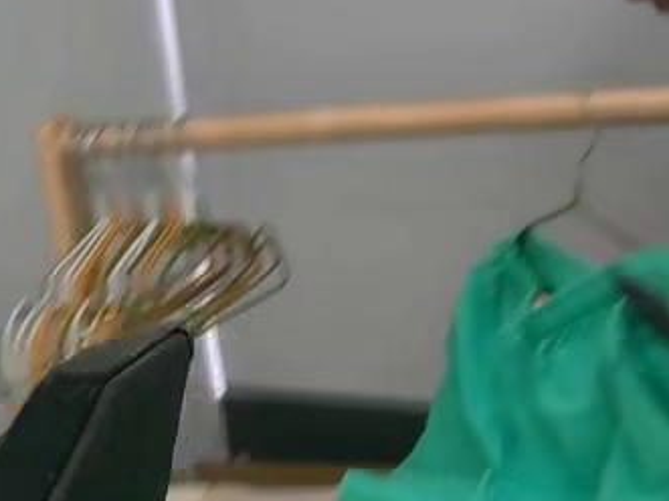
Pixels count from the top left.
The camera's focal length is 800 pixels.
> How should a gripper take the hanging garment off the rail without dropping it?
Grip its hanger near the hook and lift it up off the rail, keeping the fabric from slipping off.
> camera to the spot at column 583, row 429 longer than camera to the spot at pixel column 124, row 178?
no
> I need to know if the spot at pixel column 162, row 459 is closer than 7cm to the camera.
no
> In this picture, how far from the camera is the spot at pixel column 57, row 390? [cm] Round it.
8cm
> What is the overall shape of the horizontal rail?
A long, straight bar
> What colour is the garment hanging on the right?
Green
